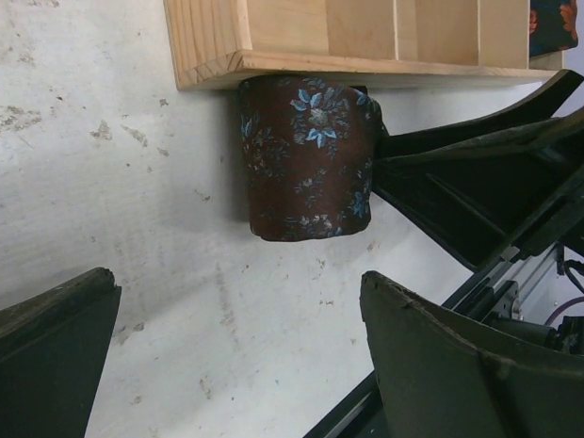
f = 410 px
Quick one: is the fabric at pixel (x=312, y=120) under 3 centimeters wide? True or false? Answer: false
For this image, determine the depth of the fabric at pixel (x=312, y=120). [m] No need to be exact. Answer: Somewhere near 0.17 meters.
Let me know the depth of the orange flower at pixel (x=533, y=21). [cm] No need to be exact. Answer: It's 36 centimeters away.
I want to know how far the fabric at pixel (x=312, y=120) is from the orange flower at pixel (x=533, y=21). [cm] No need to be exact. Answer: About 33 centimeters apart.
